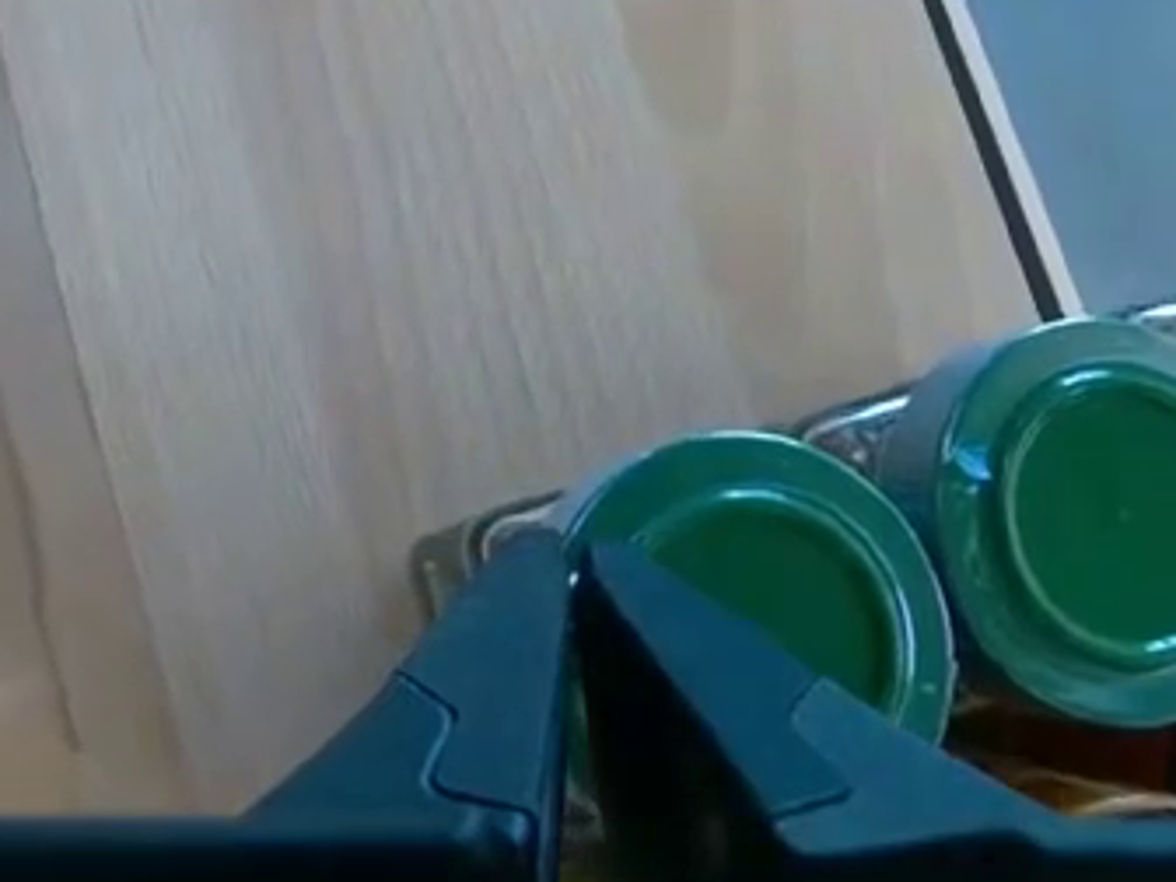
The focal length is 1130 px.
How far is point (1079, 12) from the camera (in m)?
1.265
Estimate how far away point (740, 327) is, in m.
0.232
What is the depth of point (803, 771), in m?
0.062
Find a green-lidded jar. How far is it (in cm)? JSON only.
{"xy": [782, 575], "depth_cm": 11.3}
